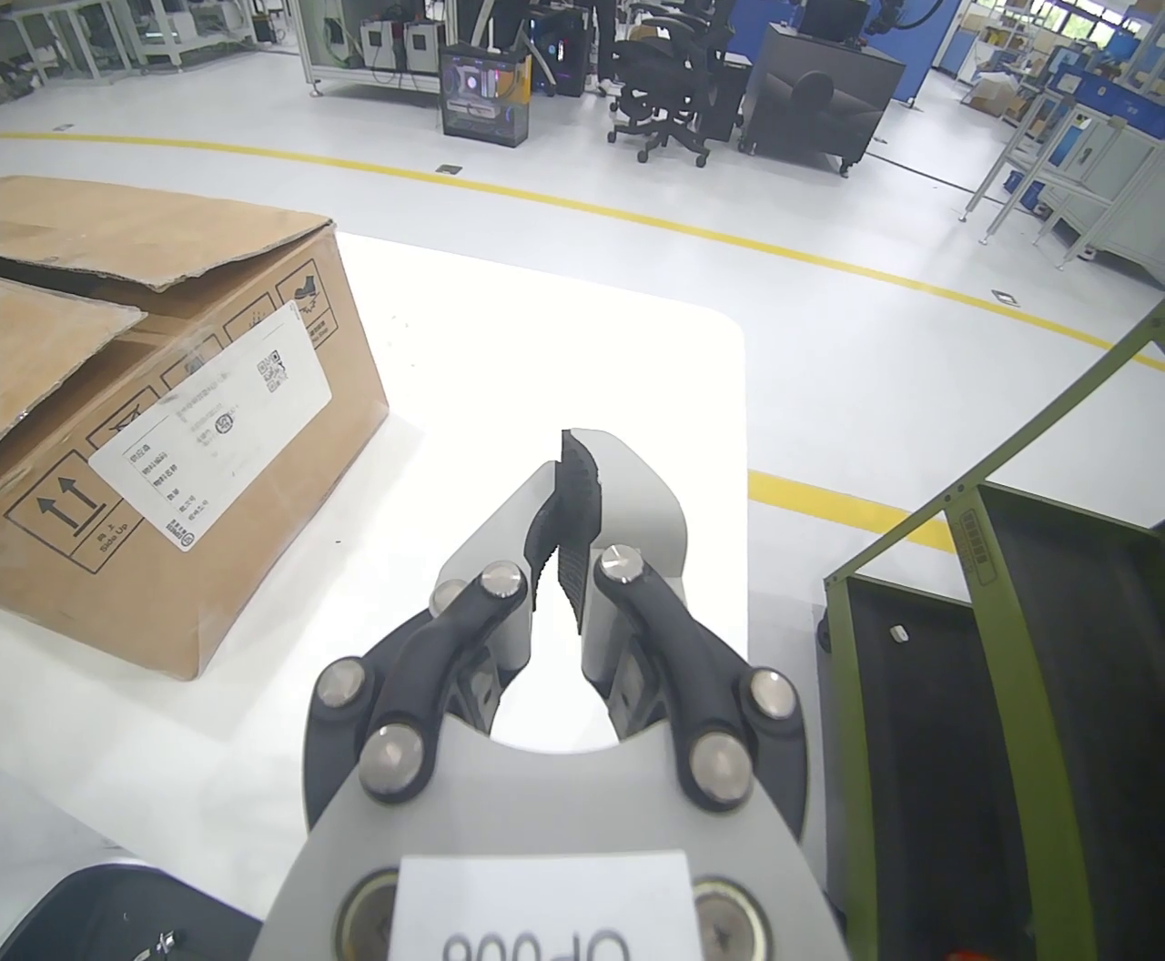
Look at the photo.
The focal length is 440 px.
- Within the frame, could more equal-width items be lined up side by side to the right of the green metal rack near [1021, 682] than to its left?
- No.
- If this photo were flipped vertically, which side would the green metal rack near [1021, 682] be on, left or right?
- Right.
